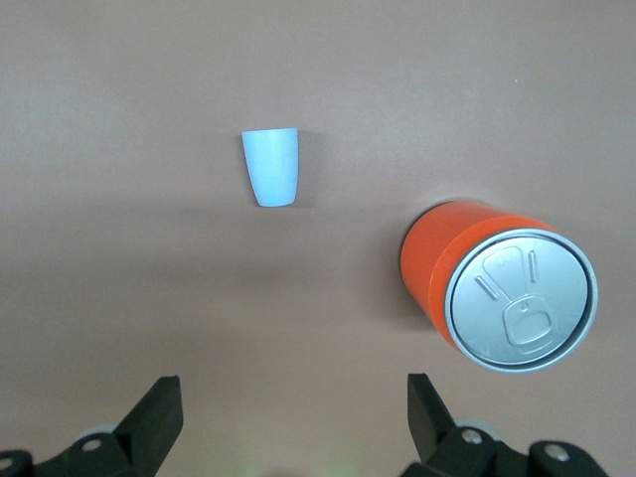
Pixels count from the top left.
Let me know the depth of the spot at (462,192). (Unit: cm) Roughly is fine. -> Maybe 59cm.
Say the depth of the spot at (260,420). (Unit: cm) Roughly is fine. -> I'd estimate 68cm.
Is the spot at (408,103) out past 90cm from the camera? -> No
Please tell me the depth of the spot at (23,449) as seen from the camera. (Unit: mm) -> That's 699mm.
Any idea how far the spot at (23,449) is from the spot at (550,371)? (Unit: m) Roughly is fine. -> The distance is about 0.95m.
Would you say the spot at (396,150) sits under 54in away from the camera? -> Yes
